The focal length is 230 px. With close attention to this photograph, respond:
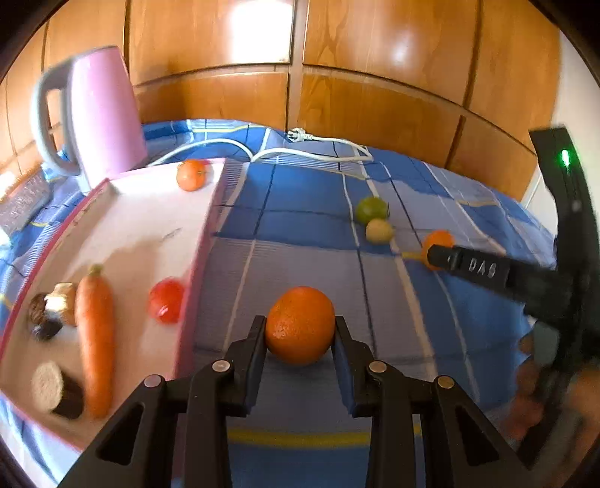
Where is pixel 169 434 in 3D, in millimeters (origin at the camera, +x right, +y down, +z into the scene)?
(-44, 59, 53)

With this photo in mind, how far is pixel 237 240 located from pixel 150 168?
177mm

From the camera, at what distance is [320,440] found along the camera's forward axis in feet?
0.308

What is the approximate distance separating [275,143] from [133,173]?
24.3 centimetres

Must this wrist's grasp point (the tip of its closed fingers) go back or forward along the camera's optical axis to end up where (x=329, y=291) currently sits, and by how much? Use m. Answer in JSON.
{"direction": "forward", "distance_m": 0.039}

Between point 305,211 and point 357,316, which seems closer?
point 357,316

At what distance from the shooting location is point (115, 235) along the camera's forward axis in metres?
0.184

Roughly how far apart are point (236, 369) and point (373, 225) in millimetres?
179

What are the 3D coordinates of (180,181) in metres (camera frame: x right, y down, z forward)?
(-0.133, -0.092, 0.227)

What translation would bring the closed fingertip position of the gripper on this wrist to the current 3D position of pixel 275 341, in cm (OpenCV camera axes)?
(-1.0, 0.3, -2.7)

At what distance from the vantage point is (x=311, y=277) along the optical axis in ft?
0.584

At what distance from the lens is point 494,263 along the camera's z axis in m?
0.078

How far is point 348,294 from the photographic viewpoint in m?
0.170

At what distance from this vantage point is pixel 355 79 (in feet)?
1.108

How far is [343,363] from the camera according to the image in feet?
0.281

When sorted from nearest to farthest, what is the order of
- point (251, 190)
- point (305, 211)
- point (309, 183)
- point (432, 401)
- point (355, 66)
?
point (432, 401)
point (305, 211)
point (251, 190)
point (309, 183)
point (355, 66)

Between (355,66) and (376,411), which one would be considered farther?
(355,66)

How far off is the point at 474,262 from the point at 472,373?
97 millimetres

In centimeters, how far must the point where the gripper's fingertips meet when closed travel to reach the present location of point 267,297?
3.7

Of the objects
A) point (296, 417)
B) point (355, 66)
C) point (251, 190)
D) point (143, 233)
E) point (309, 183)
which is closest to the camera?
point (296, 417)

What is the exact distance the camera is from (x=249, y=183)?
272mm

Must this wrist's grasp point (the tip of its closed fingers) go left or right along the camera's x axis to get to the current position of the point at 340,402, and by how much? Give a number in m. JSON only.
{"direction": "right", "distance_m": 0.024}

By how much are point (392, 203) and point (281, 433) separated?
27.8 centimetres

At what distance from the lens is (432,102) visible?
0.346m

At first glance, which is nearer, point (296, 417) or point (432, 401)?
point (432, 401)

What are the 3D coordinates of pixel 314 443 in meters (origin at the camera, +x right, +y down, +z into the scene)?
(0.008, 0.094, 0.092)

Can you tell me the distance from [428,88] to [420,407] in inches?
21.48
